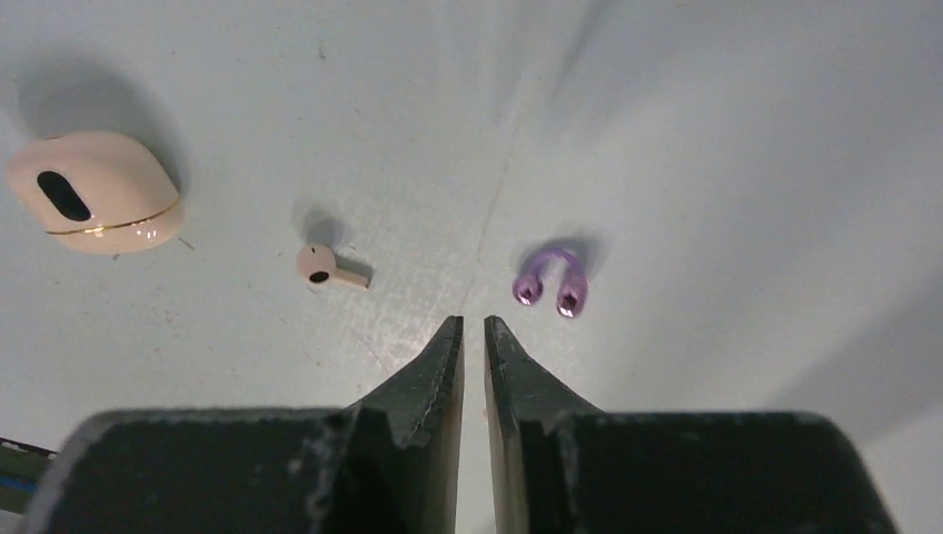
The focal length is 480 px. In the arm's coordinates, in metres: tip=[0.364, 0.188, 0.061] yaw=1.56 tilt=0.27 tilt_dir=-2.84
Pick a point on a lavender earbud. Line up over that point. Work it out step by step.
Lavender earbud: pixel (528, 284)
Going straight down, the gripper lands at: (484, 241)
Gap right in the image ≈ 0.018 m
Gap up in the image ≈ -0.017 m
Image right, in the arm's axes = (cos(yaw), sin(yaw)) = (cos(1.56), sin(1.56)) = (0.011, 1.000)
Image up, in the arm's axes = (-sin(yaw), cos(yaw)) = (-1.000, 0.011)
Move = gap right × image right + gap up × image up = 0.018 × (0.011, 1.000) + (-0.017) × (-1.000, 0.011) = (0.017, 0.018) m
New position = tip + move = (0.364, 0.188) + (0.017, 0.018) = (0.381, 0.206) m
Length of the move = √(0.017² + 0.018²) = 0.025 m
Lined up to begin with (within 0.02 m)? 0.025 ≥ 0.02, so no
